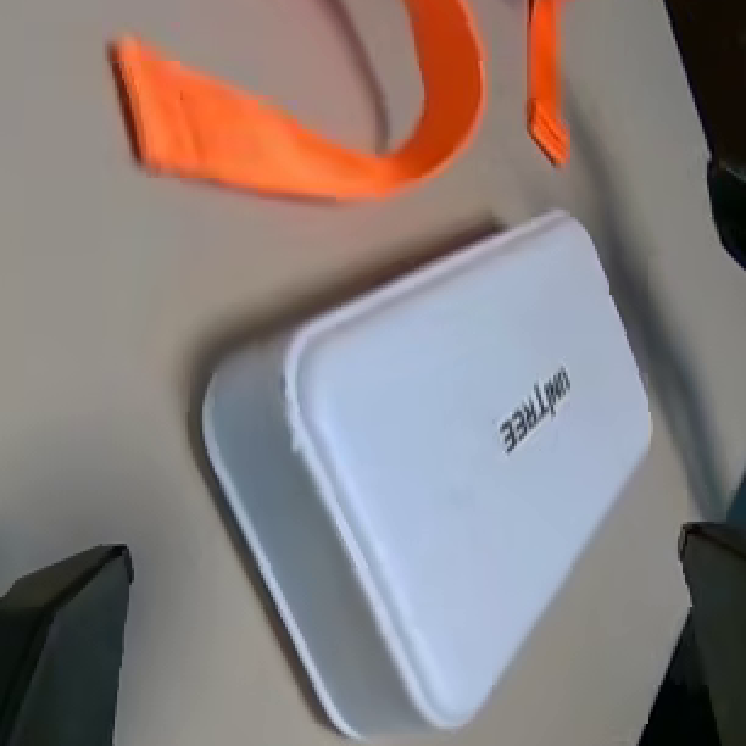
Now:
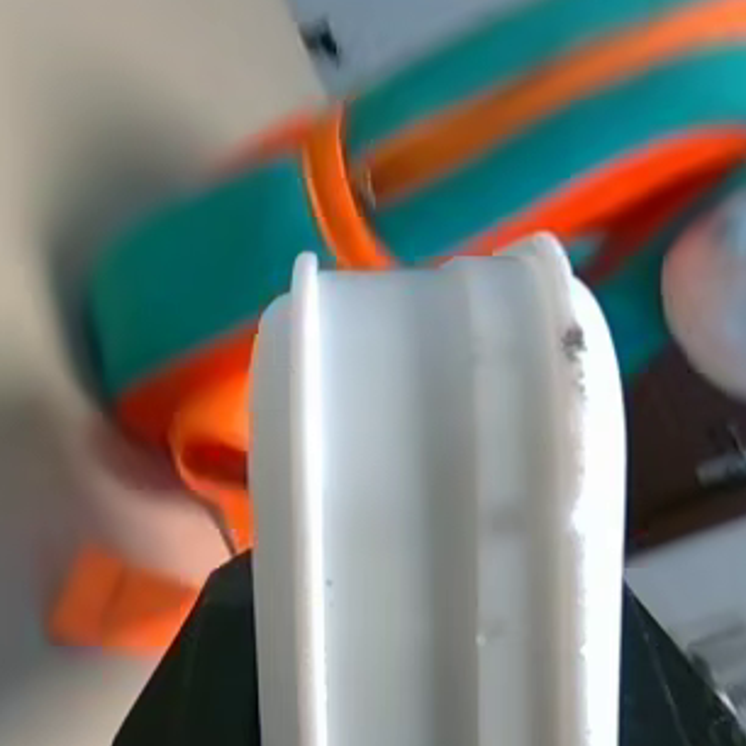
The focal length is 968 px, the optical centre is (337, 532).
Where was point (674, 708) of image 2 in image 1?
on the gripper
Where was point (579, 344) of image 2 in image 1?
moved
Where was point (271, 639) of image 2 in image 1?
moved
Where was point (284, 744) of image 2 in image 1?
moved
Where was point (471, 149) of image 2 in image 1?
out of view
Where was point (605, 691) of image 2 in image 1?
moved
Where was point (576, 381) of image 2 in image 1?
moved
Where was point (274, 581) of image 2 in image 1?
moved
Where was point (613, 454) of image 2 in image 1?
moved
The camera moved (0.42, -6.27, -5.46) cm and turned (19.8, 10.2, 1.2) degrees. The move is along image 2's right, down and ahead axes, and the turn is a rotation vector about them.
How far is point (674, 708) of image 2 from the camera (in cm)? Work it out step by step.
Match in image 1: it moves with the camera, so can't triangulate
Depth by eye ~ 8.6 cm
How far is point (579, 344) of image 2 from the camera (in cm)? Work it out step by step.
Match in image 1: it moved, so can't triangulate
Depth by eye ~ 7.4 cm
